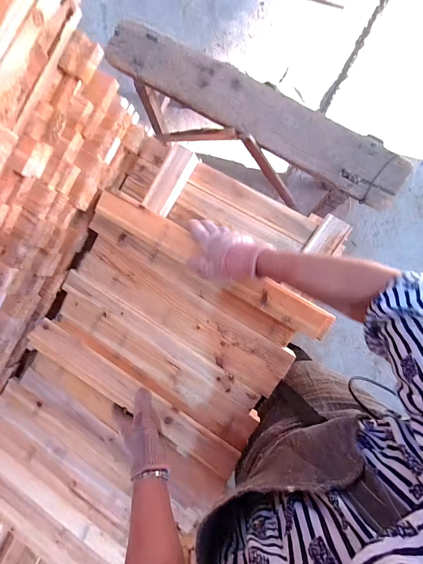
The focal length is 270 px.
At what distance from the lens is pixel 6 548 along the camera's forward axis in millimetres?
840

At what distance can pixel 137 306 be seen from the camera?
1.927 feet

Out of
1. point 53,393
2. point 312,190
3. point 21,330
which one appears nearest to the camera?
point 21,330

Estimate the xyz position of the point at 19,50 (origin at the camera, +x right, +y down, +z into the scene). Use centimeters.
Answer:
(-21.0, -25.2, 29.6)

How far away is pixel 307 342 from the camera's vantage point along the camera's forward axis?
1.282 m

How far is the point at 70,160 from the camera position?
0.466 metres

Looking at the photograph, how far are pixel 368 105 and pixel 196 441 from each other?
7.022 ft

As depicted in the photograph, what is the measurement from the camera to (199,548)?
0.208 meters

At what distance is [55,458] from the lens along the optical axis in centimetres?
61.3

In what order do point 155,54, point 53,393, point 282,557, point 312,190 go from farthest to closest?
point 312,190 → point 155,54 → point 53,393 → point 282,557

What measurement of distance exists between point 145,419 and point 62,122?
50.1cm

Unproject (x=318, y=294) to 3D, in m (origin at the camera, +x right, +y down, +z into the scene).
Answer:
(0.150, 0.018, 0.380)

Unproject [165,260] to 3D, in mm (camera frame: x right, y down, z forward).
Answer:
(-97, -45, 567)

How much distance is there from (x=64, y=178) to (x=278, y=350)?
1.627ft

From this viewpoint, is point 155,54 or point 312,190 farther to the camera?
point 312,190

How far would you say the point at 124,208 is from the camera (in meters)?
0.541

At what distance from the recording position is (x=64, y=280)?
613mm

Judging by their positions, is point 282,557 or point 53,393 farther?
point 53,393

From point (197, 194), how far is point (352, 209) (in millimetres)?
912

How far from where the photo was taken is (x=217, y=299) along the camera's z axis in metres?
0.552

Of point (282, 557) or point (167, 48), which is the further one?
point (167, 48)

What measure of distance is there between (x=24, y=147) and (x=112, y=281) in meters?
0.285

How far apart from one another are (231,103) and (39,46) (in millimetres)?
617
